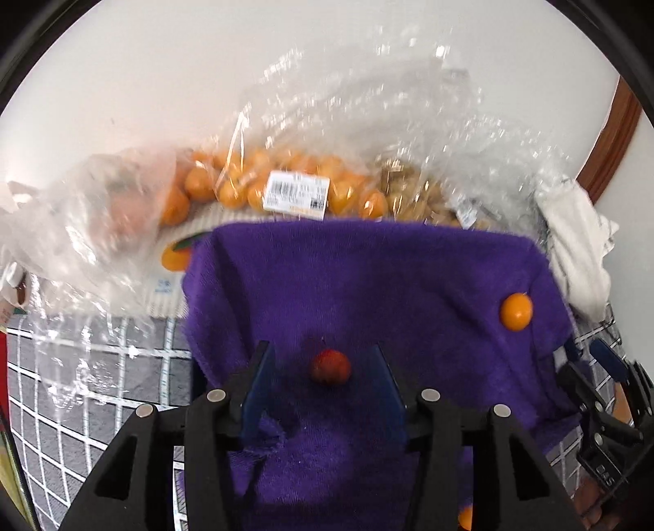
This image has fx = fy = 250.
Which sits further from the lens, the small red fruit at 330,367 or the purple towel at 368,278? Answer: the purple towel
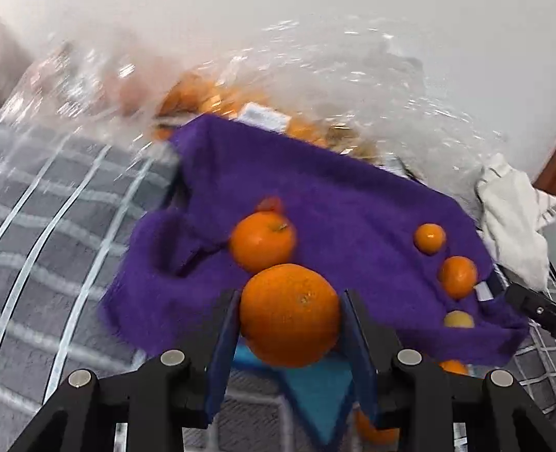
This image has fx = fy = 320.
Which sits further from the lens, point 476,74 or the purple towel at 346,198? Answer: point 476,74
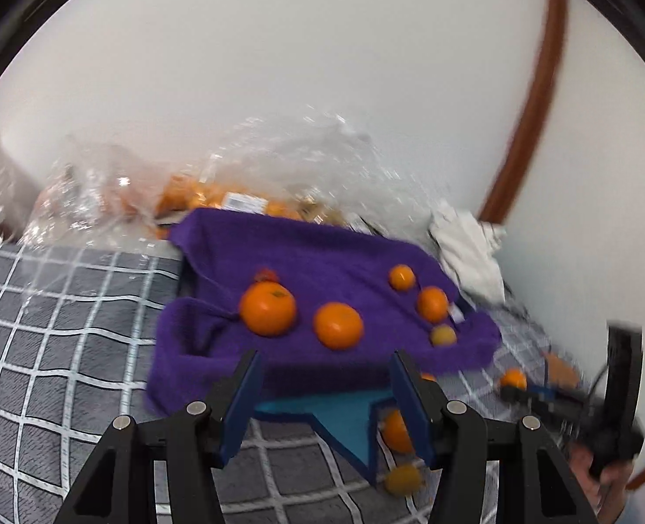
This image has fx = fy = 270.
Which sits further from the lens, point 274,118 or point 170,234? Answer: point 274,118
